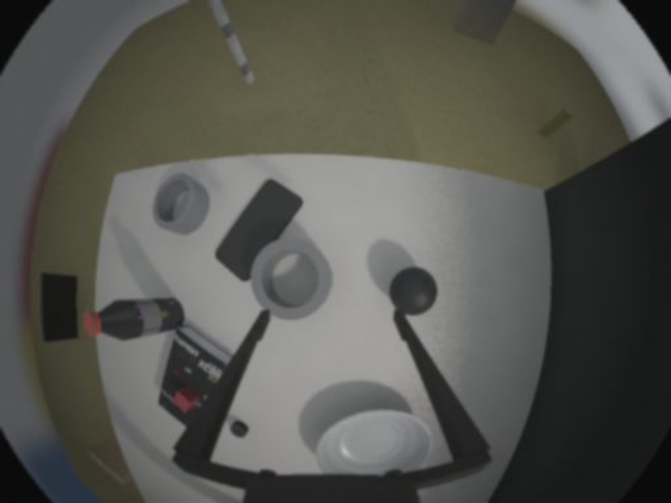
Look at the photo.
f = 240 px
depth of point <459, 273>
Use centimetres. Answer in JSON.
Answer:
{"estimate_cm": 33.4}
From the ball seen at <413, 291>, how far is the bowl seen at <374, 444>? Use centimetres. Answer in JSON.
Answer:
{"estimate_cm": 27.8}
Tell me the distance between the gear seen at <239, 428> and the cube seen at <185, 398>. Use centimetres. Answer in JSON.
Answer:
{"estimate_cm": 10.5}
